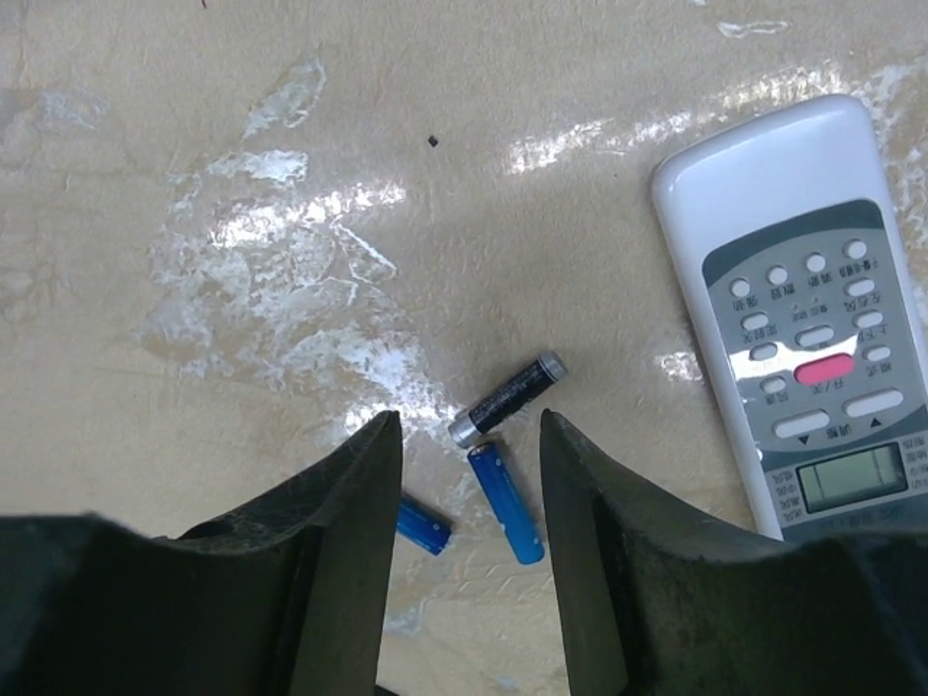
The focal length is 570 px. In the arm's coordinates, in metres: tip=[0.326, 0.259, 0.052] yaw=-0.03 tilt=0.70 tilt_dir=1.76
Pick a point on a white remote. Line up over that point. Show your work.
White remote: at (775, 209)
Spot straight below the gripper: (490, 393)
Gap right in the picture ≈ 0.076 m
Gap up in the picture ≈ 0.054 m
Picture right, in the arm's axes = (cos(yaw), sin(yaw)) = (cos(-0.03), sin(-0.03)) = (1.000, -0.030)
Picture up, in the arm's axes = (-sin(yaw), cos(yaw)) = (0.030, 1.000)
Move = gap right × picture right + gap up × picture up = 0.076 × (1.000, -0.030) + 0.054 × (0.030, 1.000) = (0.078, 0.052) m
Goal = tip + move = (0.326, 0.259) + (0.078, 0.052) = (0.404, 0.311) m
Distance to move = √(0.078² + 0.052²) = 0.094 m
Lined up already (within 0.02 m)? 0.094 ≥ 0.02, so no
